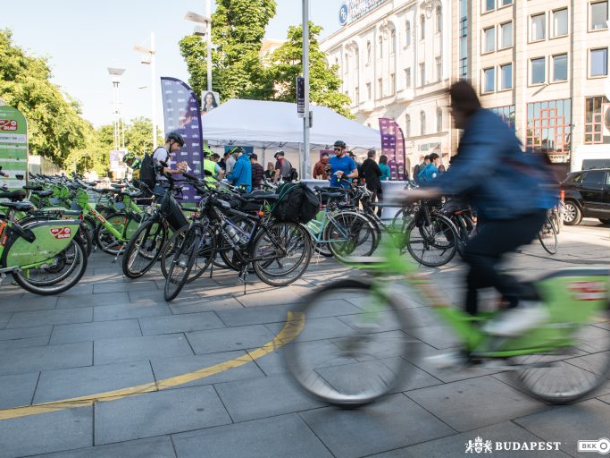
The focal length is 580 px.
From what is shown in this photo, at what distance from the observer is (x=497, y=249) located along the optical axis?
320cm

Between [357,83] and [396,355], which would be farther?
[357,83]

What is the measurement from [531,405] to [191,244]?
3919 mm

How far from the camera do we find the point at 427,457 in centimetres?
279

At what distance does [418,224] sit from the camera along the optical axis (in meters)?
7.90

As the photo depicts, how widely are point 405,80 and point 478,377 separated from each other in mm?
48877

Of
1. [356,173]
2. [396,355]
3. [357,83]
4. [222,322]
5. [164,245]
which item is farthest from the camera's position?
[357,83]

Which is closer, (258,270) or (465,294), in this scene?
(465,294)

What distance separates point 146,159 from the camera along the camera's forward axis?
367 inches

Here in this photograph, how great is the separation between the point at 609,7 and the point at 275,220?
1397 inches

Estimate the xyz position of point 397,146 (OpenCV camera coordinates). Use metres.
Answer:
(3.10, -2.76, 19.44)

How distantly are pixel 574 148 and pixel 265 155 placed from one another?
21198 millimetres

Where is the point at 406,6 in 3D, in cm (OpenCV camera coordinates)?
(854, -1861, 4886)

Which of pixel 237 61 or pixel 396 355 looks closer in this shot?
pixel 396 355

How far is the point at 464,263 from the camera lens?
3.29 metres

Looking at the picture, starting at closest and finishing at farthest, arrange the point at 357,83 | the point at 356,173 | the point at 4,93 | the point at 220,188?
1. the point at 220,188
2. the point at 356,173
3. the point at 4,93
4. the point at 357,83

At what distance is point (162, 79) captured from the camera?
461 inches

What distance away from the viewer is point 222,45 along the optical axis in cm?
3622

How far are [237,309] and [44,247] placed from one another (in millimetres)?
2258

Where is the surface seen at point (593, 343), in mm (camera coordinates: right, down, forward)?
(1613, 642, 3253)

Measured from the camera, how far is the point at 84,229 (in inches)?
306

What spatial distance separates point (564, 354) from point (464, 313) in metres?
0.62

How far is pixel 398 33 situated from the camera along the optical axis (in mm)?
50394
